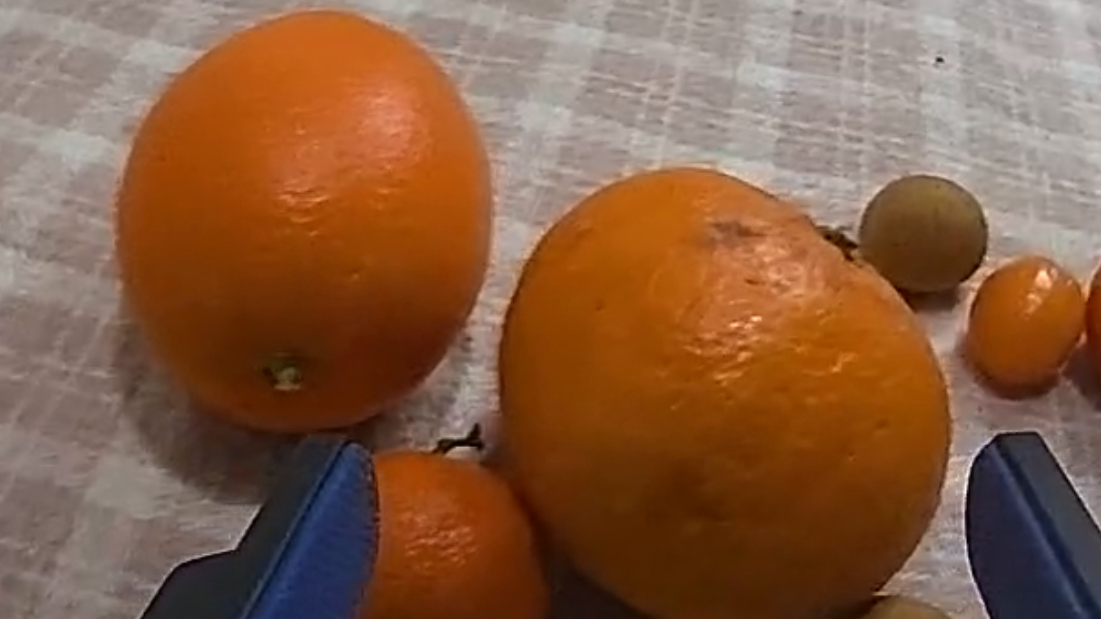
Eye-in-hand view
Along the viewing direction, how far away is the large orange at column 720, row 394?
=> I'd estimate 5 in.
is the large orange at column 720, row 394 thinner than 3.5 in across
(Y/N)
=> Y
